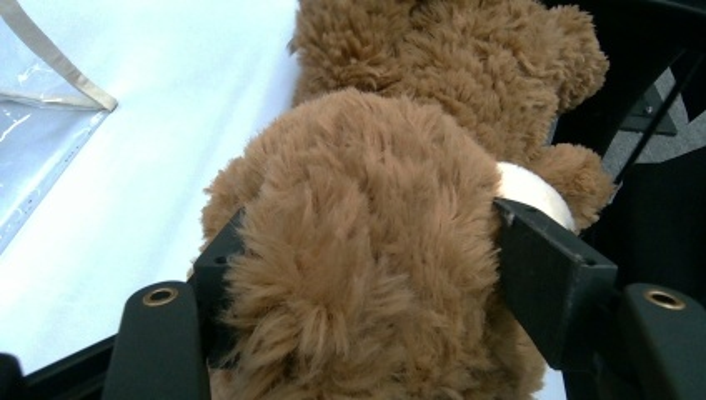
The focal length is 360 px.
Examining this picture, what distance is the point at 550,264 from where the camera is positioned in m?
0.075

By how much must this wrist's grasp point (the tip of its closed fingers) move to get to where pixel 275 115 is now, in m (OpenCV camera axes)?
(-0.066, -0.069, 0.148)

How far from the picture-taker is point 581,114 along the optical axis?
0.403 metres

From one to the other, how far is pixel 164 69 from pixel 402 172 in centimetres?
27.9

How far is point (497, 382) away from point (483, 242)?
0.034 m

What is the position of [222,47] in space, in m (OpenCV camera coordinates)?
(-0.111, -0.129, 0.304)

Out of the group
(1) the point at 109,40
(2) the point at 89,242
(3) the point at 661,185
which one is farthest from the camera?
(1) the point at 109,40

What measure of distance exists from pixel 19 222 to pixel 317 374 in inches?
9.33

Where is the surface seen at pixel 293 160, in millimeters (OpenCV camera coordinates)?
(-14, -9, 87)

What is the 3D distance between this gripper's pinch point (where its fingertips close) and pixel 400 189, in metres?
0.030

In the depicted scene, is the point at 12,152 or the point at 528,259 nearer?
the point at 528,259

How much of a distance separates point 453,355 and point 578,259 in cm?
3.3

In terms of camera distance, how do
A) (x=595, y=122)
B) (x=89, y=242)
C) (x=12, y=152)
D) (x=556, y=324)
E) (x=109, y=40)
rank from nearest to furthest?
1. (x=556, y=324)
2. (x=89, y=242)
3. (x=12, y=152)
4. (x=109, y=40)
5. (x=595, y=122)

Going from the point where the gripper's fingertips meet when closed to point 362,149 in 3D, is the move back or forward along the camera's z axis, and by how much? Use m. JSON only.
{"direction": "back", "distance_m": 0.025}

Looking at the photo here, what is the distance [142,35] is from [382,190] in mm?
328

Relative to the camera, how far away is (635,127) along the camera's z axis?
1153 millimetres

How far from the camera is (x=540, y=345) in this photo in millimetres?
76

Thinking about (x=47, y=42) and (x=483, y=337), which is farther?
(x=47, y=42)

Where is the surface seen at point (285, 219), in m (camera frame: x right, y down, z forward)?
(-0.015, 0.004, 0.079)

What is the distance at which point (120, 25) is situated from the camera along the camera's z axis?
0.319 meters

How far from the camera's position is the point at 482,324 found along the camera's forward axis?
3.40 inches

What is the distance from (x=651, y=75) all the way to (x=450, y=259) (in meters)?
0.397

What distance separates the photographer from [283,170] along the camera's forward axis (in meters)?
0.086

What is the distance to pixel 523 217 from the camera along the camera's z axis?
3.39 inches

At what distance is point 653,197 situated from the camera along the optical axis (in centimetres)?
26.9

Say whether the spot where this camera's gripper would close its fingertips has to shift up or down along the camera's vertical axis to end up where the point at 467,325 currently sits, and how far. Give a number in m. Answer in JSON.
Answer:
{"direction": "down", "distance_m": 0.022}

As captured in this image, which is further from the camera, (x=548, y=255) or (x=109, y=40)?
(x=109, y=40)
